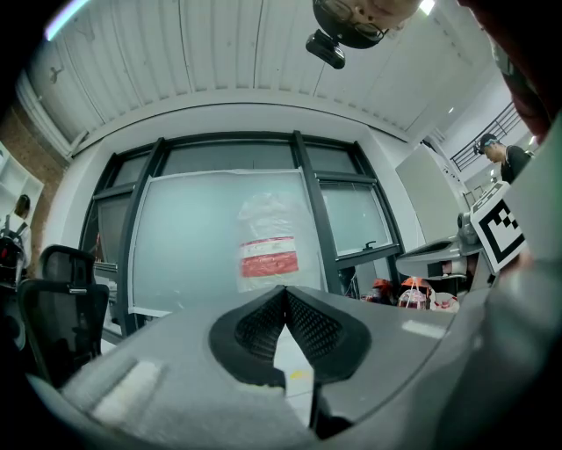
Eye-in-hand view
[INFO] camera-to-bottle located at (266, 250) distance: 346 millimetres
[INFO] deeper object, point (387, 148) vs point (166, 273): point (387, 148)
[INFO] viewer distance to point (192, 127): 1144 millimetres
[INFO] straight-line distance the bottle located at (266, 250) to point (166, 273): 1016 millimetres
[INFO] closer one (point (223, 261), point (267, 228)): point (267, 228)
